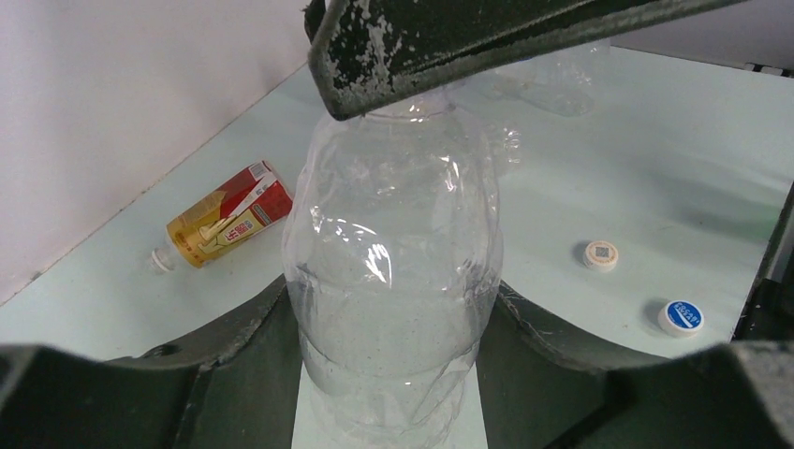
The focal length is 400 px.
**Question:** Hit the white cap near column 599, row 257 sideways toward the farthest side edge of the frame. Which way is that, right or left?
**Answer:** left

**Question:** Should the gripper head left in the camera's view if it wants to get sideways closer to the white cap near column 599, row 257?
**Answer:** no

